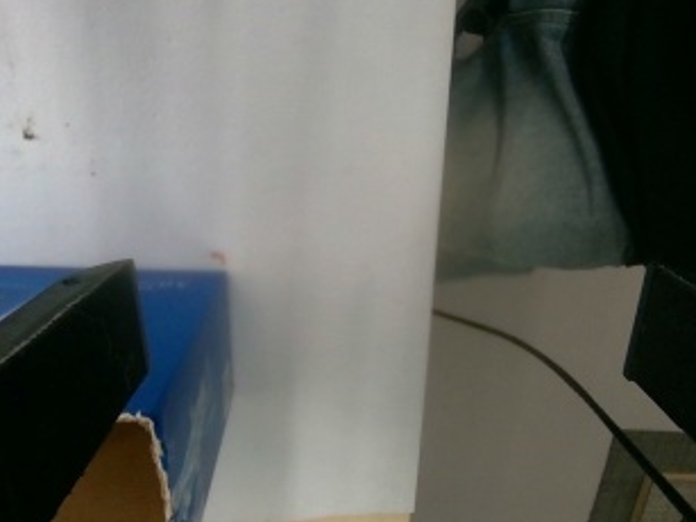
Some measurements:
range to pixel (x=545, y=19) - 39 centimeters
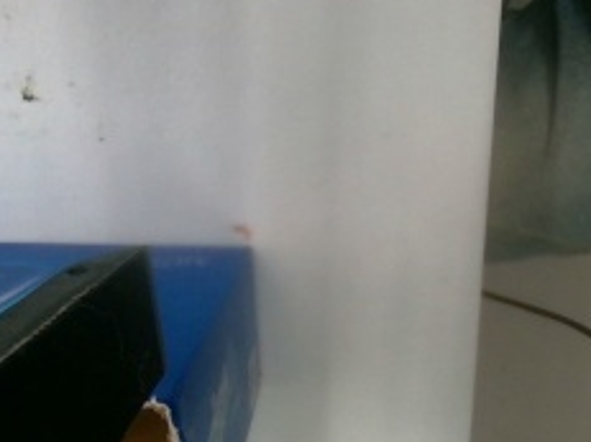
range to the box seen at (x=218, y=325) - 25 centimeters
